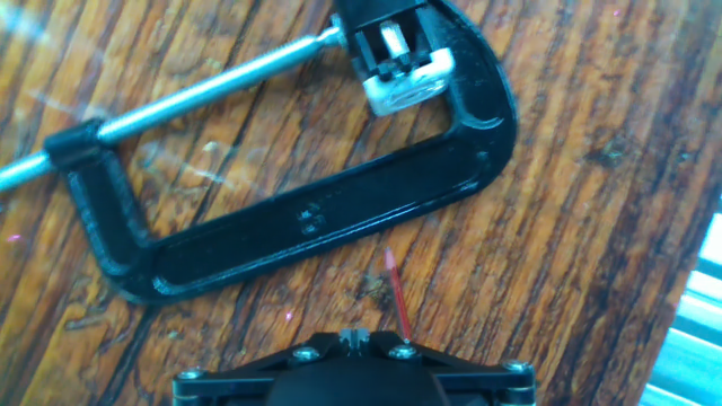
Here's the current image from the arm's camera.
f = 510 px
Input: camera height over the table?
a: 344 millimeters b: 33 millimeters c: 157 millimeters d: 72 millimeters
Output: a
